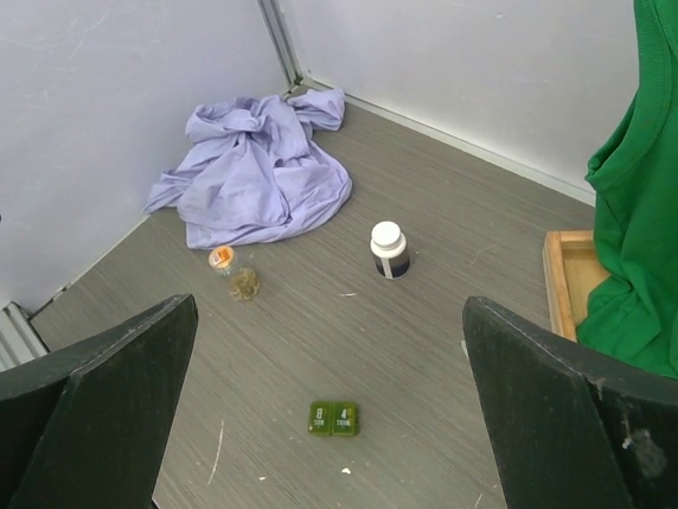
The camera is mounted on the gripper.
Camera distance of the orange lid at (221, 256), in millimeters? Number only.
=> 704
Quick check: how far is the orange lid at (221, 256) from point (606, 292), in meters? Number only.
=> 0.533
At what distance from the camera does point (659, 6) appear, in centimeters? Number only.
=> 31.0
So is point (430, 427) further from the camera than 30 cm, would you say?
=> yes
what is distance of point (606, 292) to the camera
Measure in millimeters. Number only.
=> 593
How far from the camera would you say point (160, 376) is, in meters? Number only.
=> 0.122
